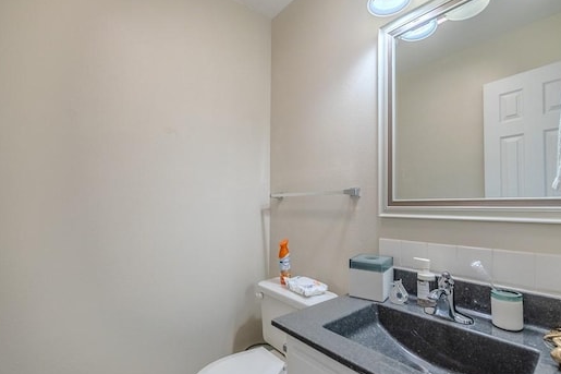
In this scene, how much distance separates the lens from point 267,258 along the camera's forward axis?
1792 mm

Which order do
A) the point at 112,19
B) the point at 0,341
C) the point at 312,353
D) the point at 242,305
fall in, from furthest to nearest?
the point at 242,305, the point at 112,19, the point at 0,341, the point at 312,353

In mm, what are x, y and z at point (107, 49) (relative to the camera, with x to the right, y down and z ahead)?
(-784, -625, 1377)

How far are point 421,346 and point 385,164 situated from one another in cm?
71

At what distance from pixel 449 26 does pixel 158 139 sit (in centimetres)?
140

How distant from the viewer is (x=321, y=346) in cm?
69

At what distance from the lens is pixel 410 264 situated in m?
1.04

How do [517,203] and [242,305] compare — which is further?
[242,305]

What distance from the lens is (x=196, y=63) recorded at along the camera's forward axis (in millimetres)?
1610

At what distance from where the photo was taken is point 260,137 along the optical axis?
1824mm

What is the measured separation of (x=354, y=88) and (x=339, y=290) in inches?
39.3

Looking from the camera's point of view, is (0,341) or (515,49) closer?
(515,49)

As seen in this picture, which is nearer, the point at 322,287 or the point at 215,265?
the point at 322,287

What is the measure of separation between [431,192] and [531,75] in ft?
1.55

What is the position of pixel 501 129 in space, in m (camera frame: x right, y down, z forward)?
(0.76, -0.20, 0.87)

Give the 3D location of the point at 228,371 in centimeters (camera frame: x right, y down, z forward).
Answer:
(-22, 80, 116)

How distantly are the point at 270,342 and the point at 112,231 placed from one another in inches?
37.2

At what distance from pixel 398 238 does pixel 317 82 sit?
0.95 meters

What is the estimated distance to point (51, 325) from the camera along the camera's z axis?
3.93ft

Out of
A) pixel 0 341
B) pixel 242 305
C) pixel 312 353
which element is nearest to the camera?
pixel 312 353

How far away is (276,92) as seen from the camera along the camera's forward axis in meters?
1.84

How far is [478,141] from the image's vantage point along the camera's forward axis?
3.05 ft

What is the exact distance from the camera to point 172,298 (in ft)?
4.75
